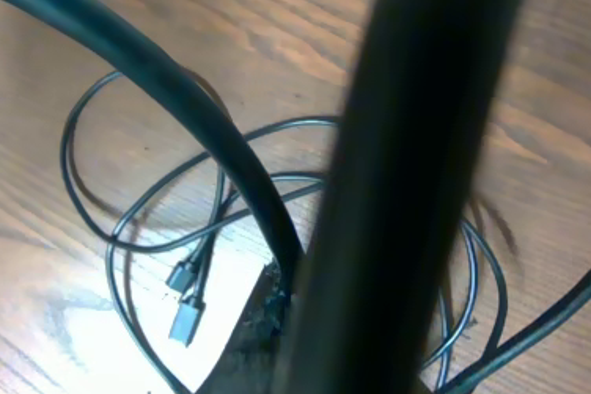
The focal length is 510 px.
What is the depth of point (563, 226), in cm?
30.3
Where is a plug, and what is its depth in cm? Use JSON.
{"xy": [192, 306], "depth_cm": 33.3}
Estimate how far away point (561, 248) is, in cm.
30.1
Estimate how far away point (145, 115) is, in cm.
35.9
